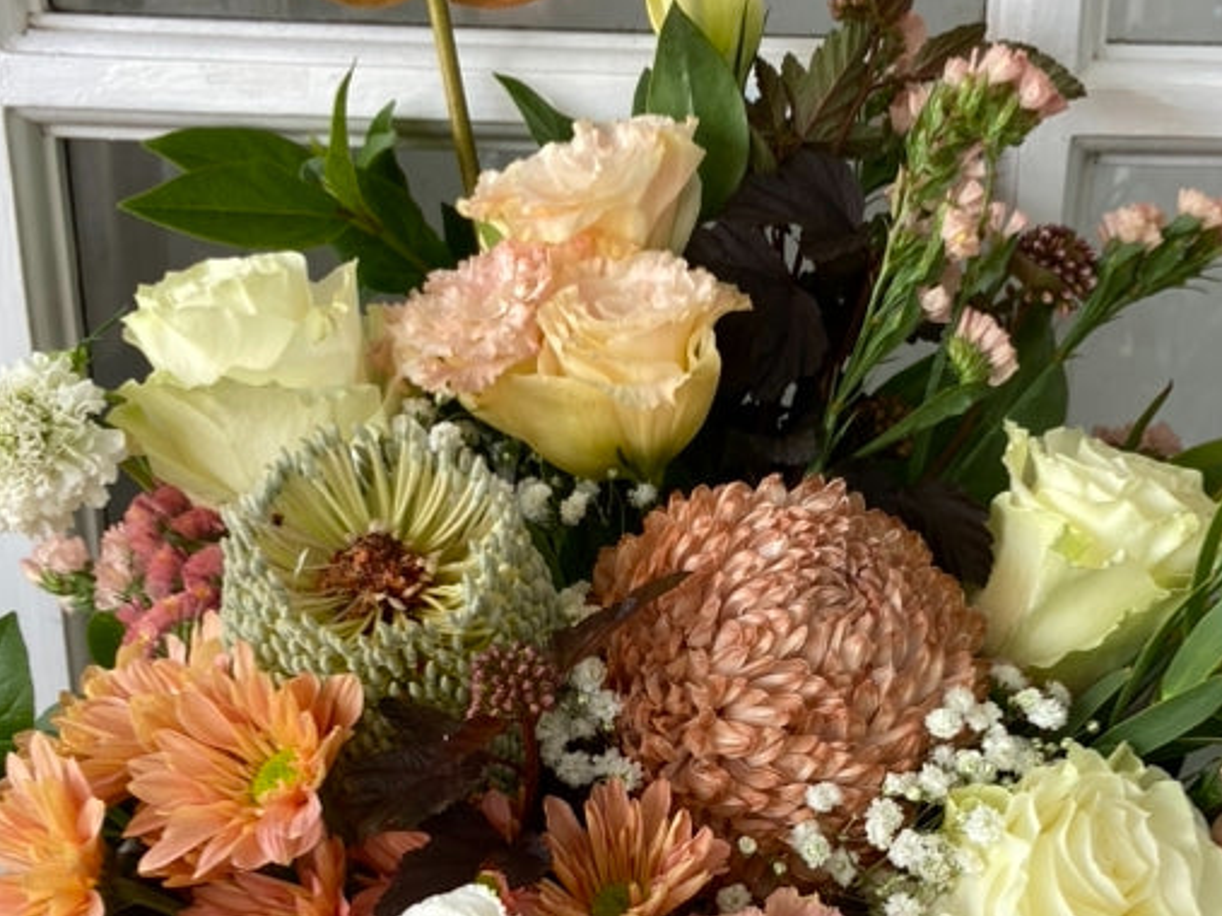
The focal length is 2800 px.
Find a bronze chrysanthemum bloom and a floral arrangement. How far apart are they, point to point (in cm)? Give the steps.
Bronze chrysanthemum bloom: at (779, 656), depth: about 65.1 cm
Floral arrangement: at (678, 618), depth: about 66.2 cm
Offset across the image: about 2.6 cm
Depth offset = 66.2 - 65.1 = 1.1 cm
Distance = sqrt(offset across the image^2 + depth offset^2) = sqrt(2.6^2 + 1.1^2) = 2.8 cm
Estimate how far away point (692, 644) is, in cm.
66.0
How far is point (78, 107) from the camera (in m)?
0.84
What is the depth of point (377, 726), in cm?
65.3
